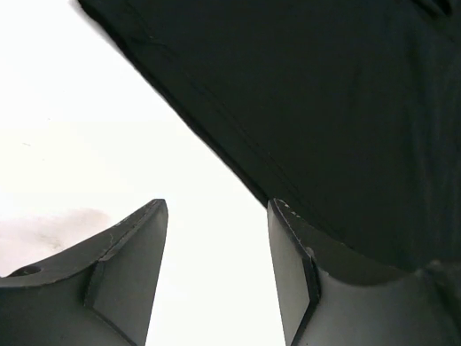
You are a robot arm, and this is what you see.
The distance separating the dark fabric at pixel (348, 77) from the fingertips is 7.0 inches.
